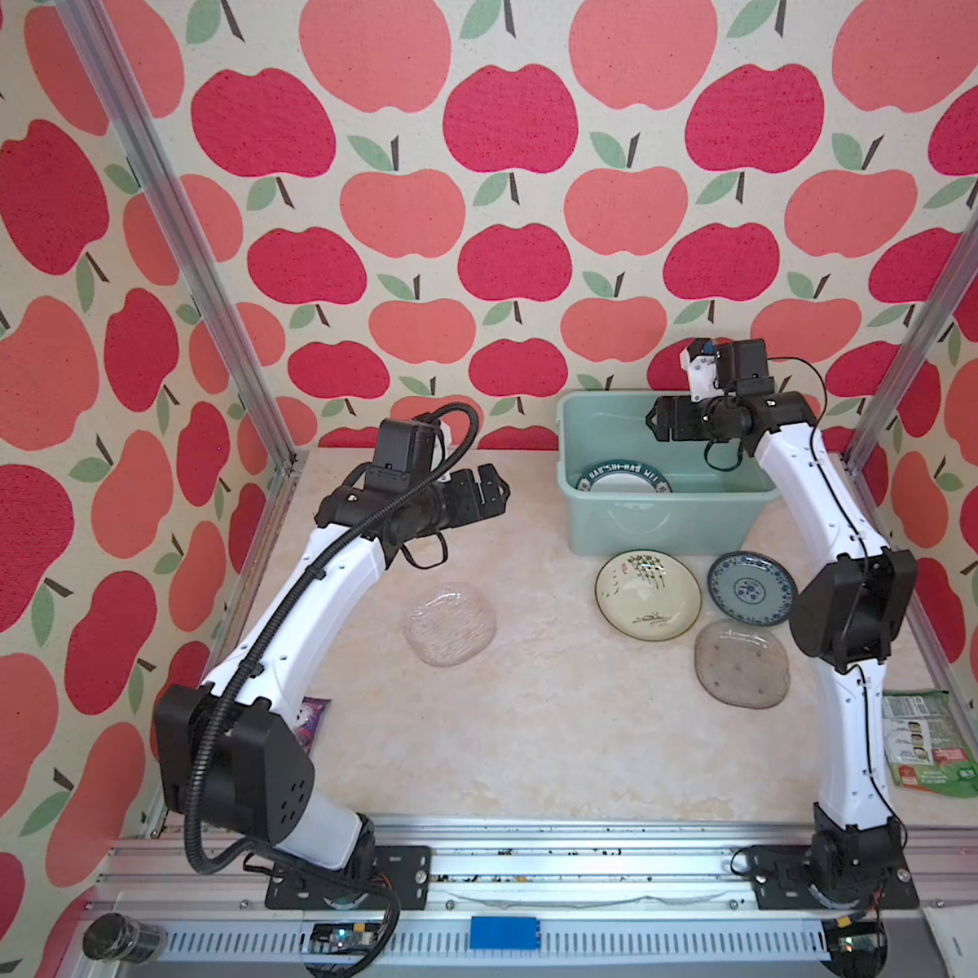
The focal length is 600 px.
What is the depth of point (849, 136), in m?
0.834
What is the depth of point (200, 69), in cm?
76.6
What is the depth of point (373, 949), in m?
0.701
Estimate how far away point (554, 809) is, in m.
0.808
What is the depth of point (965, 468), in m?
0.956
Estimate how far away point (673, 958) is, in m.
0.712
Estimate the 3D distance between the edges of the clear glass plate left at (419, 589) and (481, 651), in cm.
15.3
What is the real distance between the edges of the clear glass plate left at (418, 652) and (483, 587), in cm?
14.9
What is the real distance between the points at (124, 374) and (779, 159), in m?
0.956
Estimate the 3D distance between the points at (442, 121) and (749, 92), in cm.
41.9
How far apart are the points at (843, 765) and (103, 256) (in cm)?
106.5
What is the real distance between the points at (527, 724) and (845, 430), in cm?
87.3
